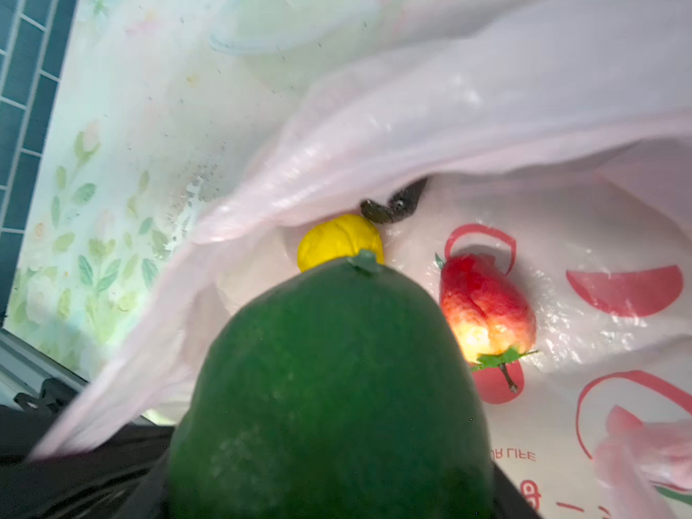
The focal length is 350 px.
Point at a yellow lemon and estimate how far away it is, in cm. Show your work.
Location: (346, 236)
Endpoints: (299, 245), (380, 237)
Size in pixels = √((380 − 299)² + (245 − 237)²) = 81 px
True size ≈ 6.3 cm
Depth = focal length × true size ÷ size in pixels = 350 × 6.3 ÷ 81 = 27.2 cm
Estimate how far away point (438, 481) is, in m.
0.063
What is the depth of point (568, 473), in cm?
23.5
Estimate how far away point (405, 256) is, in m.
0.297
